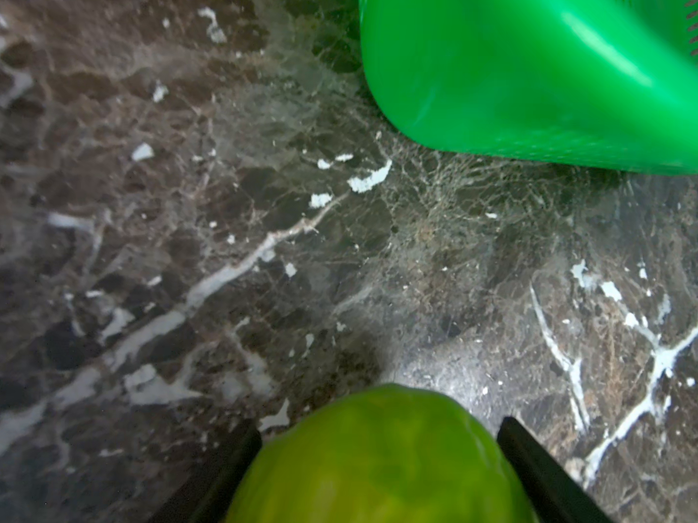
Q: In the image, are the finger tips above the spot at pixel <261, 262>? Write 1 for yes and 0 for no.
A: 0.
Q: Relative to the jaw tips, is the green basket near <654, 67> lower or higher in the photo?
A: The green basket near <654, 67> is higher in the photo.
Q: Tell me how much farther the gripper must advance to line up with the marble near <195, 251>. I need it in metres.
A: 0.036 metres forward.
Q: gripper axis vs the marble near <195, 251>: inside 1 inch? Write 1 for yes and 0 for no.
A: 0
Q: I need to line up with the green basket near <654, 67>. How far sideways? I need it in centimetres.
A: 4.2 centimetres to the right or so.
